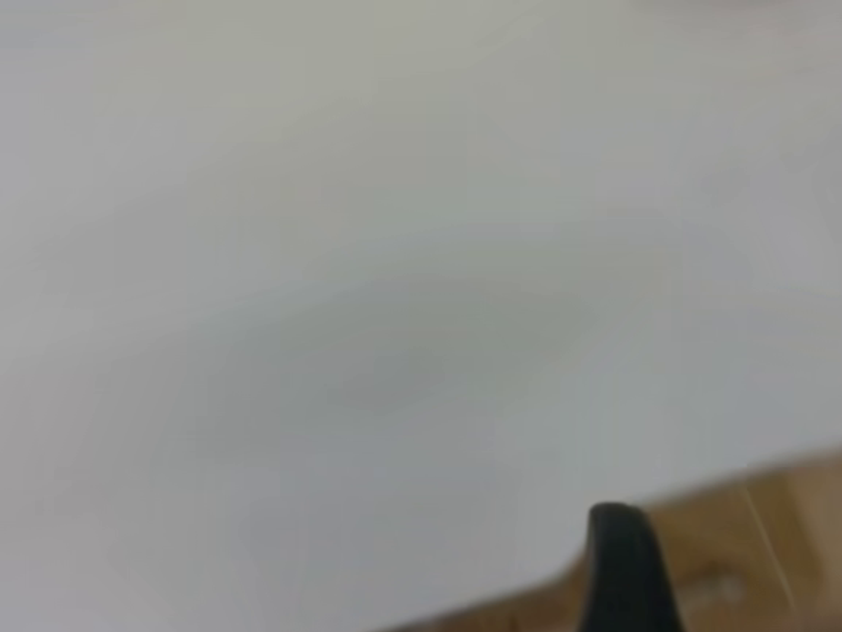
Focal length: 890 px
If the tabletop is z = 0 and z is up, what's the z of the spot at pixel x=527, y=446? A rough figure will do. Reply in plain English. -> It's 0 inches up.
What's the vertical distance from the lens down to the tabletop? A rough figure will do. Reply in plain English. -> It's 18 inches up.
